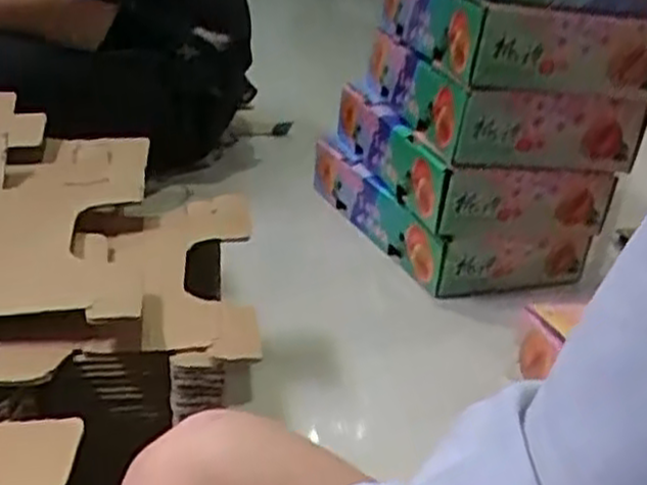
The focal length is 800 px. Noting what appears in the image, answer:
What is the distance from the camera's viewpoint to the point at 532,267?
111.3cm

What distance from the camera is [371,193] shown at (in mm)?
1280

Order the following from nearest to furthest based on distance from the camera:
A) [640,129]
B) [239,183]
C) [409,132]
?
1. [640,129]
2. [409,132]
3. [239,183]

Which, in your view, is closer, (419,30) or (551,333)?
(551,333)

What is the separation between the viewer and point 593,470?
23.9 cm

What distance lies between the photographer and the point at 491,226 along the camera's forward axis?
105.6 centimetres

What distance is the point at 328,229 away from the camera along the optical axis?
4.293 ft

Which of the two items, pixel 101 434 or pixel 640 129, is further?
pixel 640 129

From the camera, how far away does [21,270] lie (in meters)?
0.865

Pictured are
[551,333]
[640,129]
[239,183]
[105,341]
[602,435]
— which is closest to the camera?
[602,435]

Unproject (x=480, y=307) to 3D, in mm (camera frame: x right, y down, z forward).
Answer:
(207, 86, 1067)

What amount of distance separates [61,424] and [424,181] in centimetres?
68.2

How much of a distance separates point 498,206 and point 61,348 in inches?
24.87

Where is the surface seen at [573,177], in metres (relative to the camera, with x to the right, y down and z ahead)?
(0.322, -0.084, 1.041)

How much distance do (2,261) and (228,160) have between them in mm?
903

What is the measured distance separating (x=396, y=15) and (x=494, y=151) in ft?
1.107

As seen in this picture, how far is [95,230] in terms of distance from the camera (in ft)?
2.399

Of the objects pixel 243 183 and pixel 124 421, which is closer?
pixel 124 421

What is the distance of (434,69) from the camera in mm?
1088

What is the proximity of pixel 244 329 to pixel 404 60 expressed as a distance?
69.0cm

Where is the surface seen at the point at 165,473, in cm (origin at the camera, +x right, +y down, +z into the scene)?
(-7.7, 11.2, 39.2)

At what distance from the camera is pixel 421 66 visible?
3.692ft

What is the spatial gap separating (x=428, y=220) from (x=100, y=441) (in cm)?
55.7
